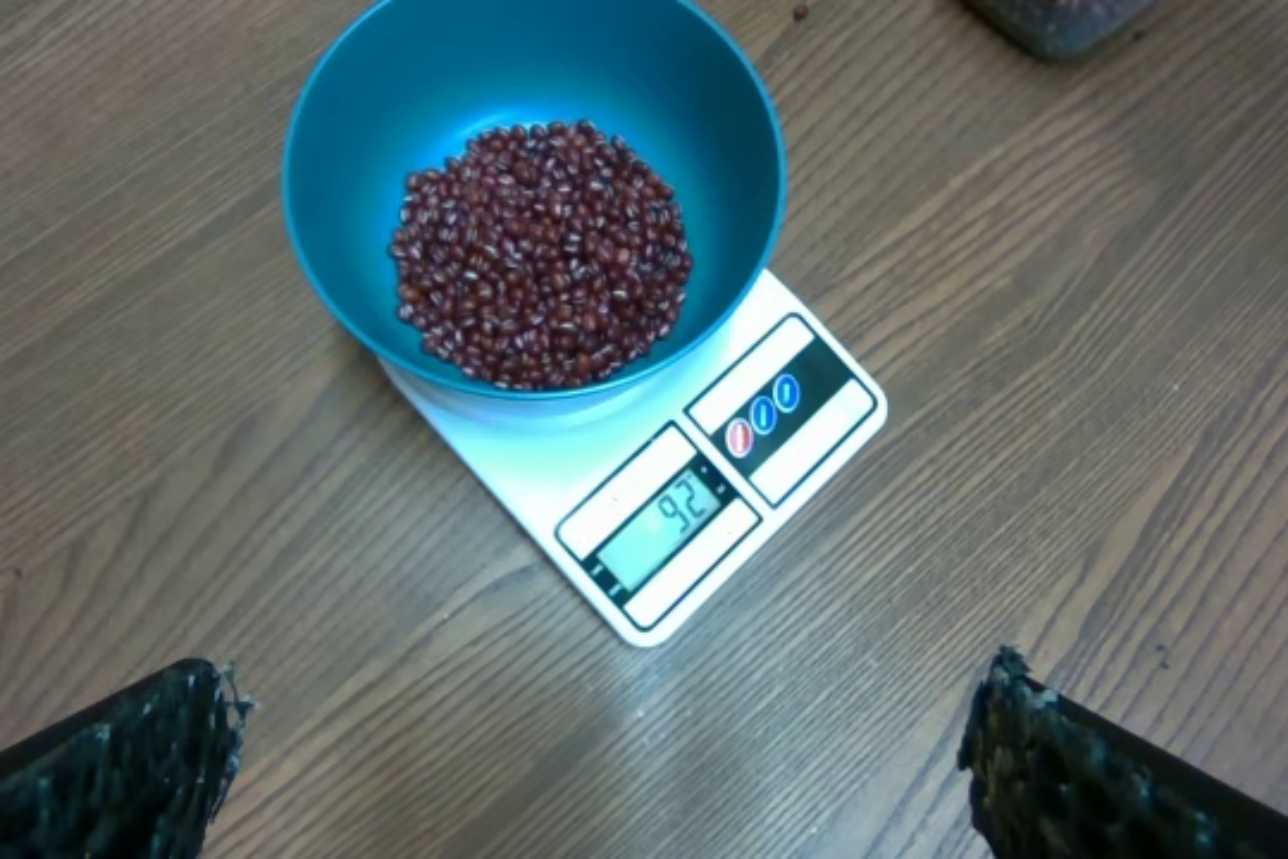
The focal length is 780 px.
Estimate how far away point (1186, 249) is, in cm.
37.5
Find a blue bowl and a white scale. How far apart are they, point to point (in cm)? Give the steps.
Blue bowl: pixel (444, 70), depth ≈ 30.1 cm
White scale: pixel (649, 476), depth ≈ 31.2 cm
Gap in the image plane ≈ 17.8 cm
Depth gap = 31.2 − 30.1 = 1.1 cm
Distance = √(gap in the image plane² + depth gap²) = √(17.8² + 1.1²) = 17.8 cm
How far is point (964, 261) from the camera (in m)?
0.368
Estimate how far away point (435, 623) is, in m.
0.313
